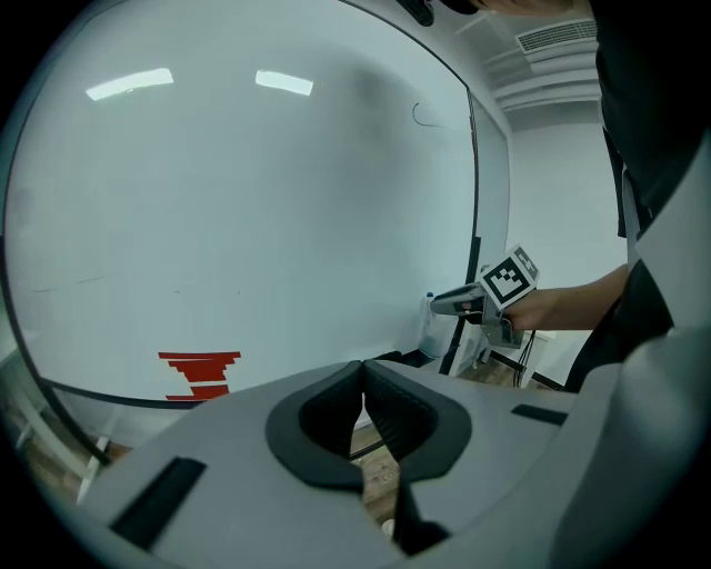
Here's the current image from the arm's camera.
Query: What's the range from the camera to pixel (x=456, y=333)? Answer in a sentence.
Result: The distance between the lens and pixel (x=456, y=333) is 498 millimetres.
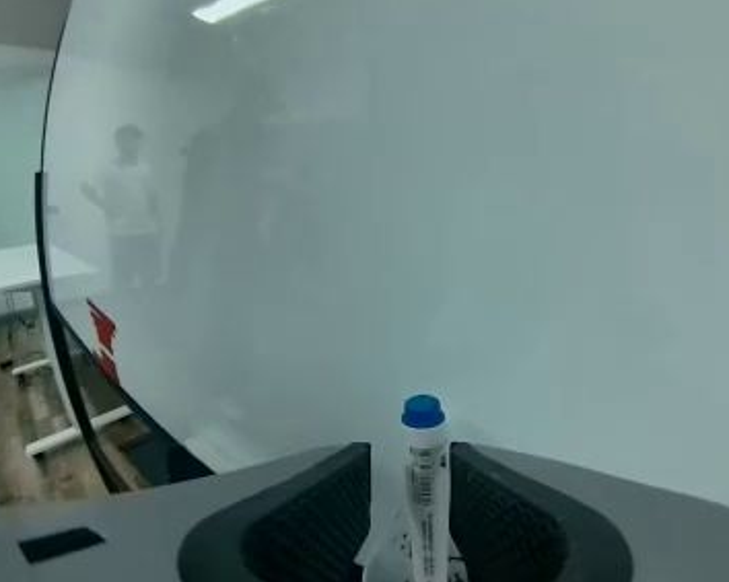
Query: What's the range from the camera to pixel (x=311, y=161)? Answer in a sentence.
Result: The distance between the lens and pixel (x=311, y=161) is 130 millimetres.
